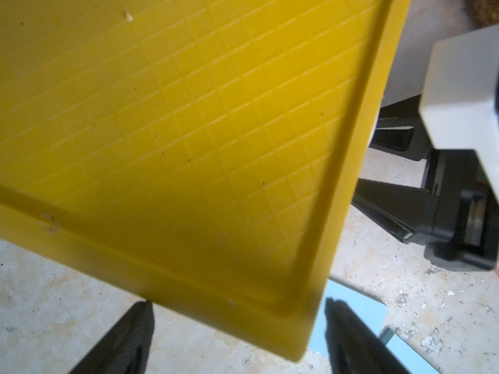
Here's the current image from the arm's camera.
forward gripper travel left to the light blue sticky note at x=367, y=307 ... 13.1 centimeters
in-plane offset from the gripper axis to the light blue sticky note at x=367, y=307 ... right by 14.4 centimeters, down by 17.7 centimeters
